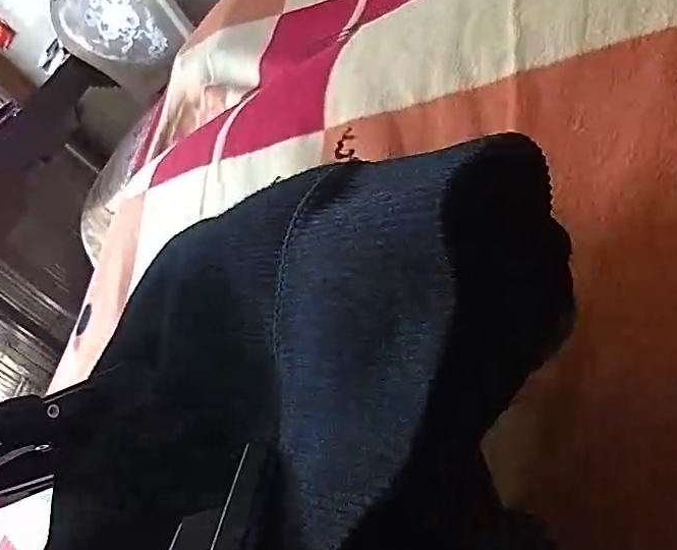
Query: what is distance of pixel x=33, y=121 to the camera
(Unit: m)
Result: It's roughly 1.706 m from the lens.
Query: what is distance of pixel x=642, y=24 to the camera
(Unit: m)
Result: It's roughly 0.216 m from the lens.
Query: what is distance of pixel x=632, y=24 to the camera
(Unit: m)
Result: It's roughly 0.219 m from the lens.
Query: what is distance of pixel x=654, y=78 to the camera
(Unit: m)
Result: It's roughly 0.210 m from the lens.
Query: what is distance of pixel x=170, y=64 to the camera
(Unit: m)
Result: It's roughly 1.691 m from the lens.
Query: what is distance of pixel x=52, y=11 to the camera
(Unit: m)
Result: It's roughly 1.664 m from the lens.
